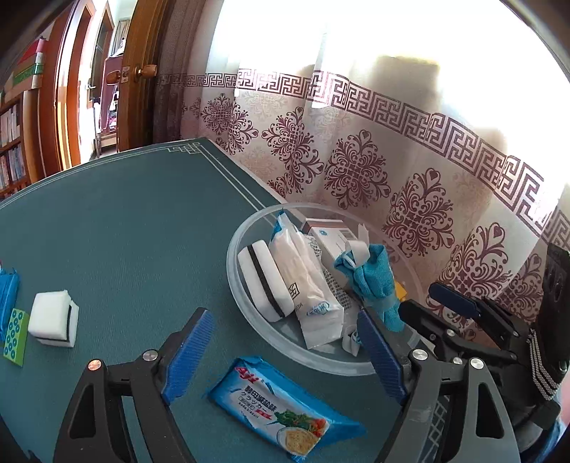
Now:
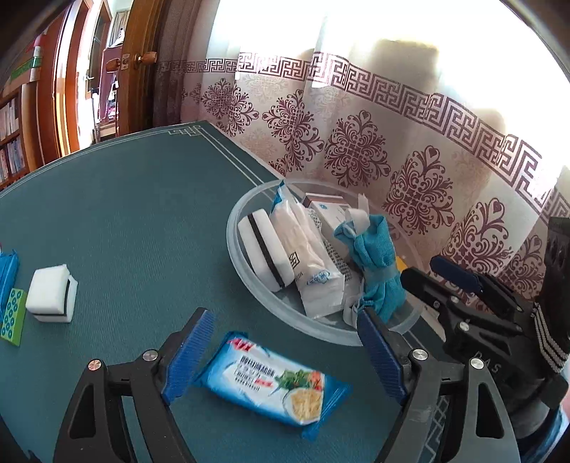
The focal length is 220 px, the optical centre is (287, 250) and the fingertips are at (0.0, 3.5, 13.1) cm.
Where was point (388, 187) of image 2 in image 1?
[388, 209]
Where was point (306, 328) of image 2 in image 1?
[303, 359]
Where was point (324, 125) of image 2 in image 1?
[324, 146]
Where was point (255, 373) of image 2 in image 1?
[257, 404]
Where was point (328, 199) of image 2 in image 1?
[328, 224]
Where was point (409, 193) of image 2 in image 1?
[410, 216]
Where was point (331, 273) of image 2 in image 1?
[331, 305]
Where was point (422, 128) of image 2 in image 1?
[423, 148]
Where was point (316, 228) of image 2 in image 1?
[315, 257]
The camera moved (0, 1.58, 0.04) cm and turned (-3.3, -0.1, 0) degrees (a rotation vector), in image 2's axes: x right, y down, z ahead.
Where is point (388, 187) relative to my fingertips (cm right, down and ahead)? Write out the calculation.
Match in image 1: (388, 209)
Lens distortion: too large to triangulate
Depth ≈ 30.1 cm
Right of the camera ≈ 15.5 cm
Down from the camera ≈ -9.7 cm
Offset = (right, down, depth) - fingertips = (15.5, -9.7, 30.1) - (0.0, 3.5, 13.1) = (15.5, -13.2, 17.0) cm
Would closing now pinch that exact spot? no
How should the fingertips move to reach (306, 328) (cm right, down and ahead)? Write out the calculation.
Match in image 1: (303, 359)
Lens distortion: too large to triangulate
Depth ≈ 14.5 cm
Right of the camera ≈ 1.3 cm
Down from the camera ≈ 5.4 cm
Offset = (right, down, depth) - fingertips = (1.3, 5.4, 14.5) - (0.0, 3.5, 13.1) = (1.3, 1.9, 1.4) cm
Would closing now pinch that exact spot? no
